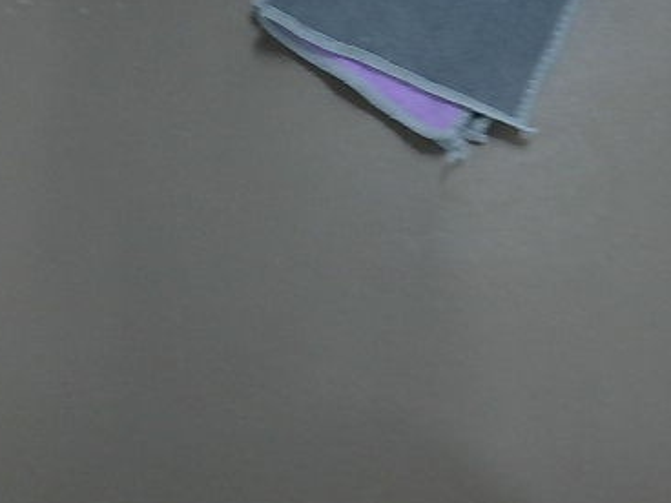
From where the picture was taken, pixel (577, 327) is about 35.9 cm away.
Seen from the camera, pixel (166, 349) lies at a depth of 35.9 cm.
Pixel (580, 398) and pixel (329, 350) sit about 10.8 cm from each other.
